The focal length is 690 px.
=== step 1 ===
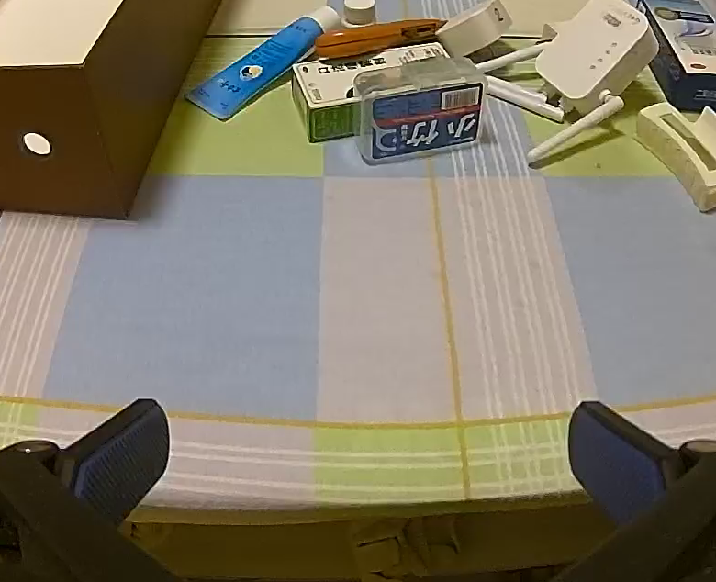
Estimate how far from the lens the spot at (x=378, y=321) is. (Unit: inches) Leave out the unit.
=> 14.6
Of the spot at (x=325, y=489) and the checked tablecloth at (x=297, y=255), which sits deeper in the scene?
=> checked tablecloth at (x=297, y=255)
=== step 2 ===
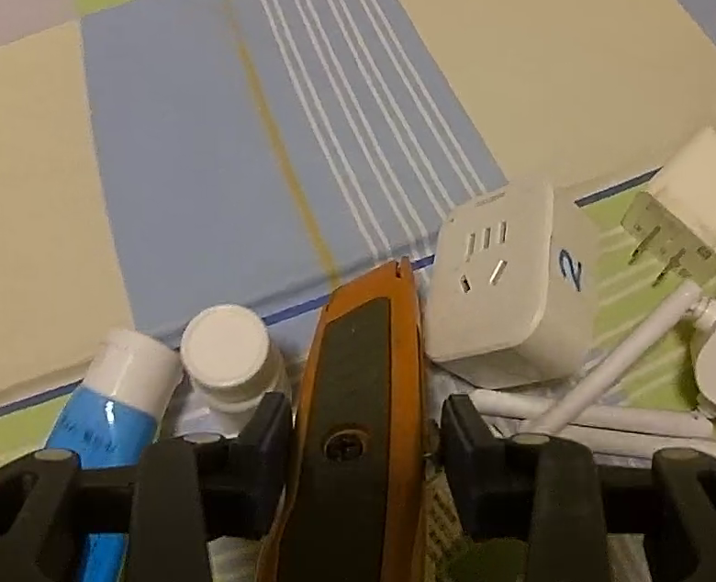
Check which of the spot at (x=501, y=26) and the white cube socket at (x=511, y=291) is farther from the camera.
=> spot at (x=501, y=26)
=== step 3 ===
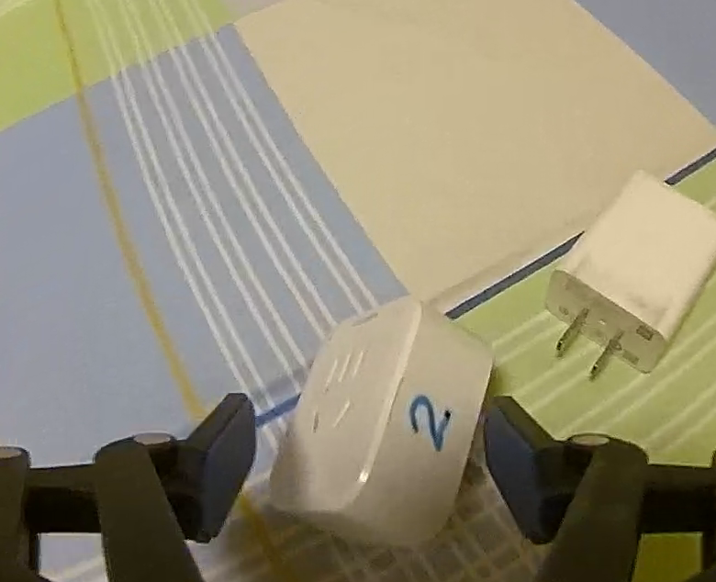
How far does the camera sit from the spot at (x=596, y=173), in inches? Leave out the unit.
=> 9.4
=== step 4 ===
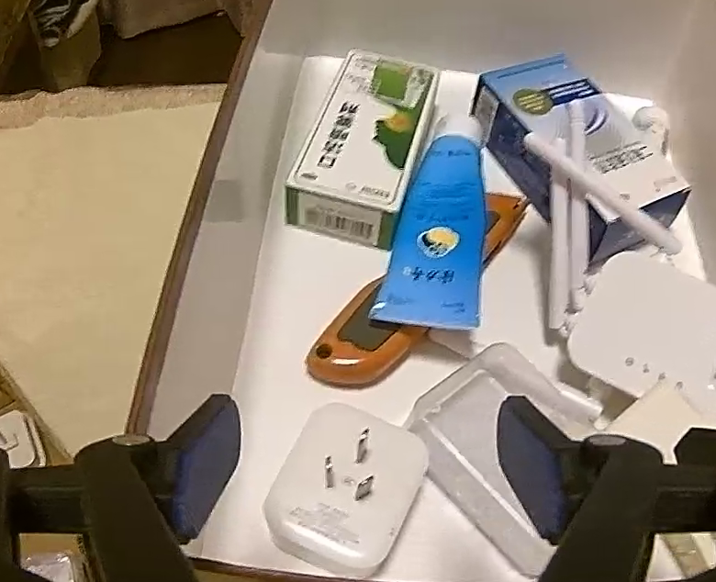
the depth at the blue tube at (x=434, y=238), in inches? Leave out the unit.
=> 12.6
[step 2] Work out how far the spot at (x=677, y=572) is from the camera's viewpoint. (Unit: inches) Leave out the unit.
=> 2.9
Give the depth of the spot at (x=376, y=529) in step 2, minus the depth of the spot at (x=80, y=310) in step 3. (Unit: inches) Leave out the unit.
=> -3.9
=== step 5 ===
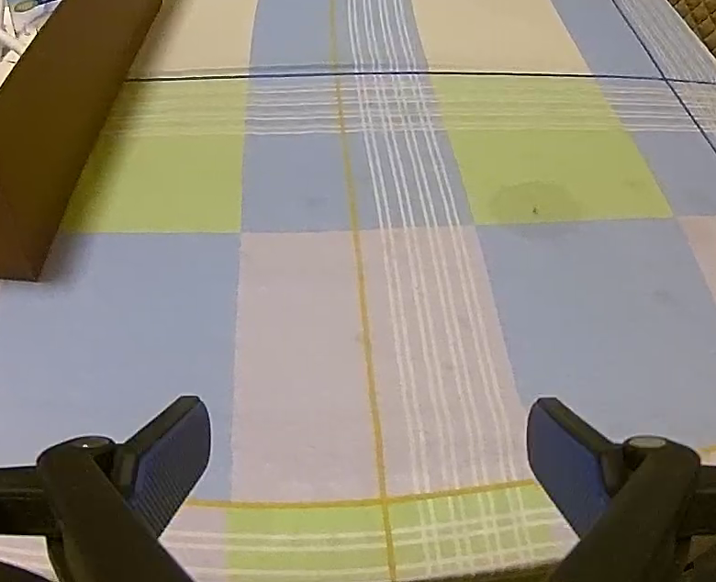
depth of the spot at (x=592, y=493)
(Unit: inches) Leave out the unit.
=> 4.0
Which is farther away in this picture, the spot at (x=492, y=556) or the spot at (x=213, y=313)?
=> spot at (x=213, y=313)
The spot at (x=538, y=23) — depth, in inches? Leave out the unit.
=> 23.7
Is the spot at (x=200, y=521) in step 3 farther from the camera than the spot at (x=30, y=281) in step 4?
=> no
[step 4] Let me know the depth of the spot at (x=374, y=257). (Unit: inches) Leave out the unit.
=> 13.4
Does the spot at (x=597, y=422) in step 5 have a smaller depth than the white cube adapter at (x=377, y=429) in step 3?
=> no
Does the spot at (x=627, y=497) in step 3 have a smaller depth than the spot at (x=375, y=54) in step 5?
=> yes
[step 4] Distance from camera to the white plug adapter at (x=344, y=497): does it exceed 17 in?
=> no
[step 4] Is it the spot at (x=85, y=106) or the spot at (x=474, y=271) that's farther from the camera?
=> spot at (x=85, y=106)
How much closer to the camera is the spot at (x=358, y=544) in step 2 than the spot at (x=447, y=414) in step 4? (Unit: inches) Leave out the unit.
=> 6.5
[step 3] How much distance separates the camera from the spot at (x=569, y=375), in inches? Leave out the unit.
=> 8.0
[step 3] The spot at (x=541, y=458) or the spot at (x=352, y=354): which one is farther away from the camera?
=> spot at (x=352, y=354)
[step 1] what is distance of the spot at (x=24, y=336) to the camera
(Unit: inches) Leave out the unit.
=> 14.1
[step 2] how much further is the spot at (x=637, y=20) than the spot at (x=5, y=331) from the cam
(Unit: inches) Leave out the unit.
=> 3.0
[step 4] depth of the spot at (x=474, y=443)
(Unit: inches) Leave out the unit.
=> 11.3
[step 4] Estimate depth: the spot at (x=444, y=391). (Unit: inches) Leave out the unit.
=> 11.7
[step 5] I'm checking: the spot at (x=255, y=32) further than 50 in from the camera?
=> no
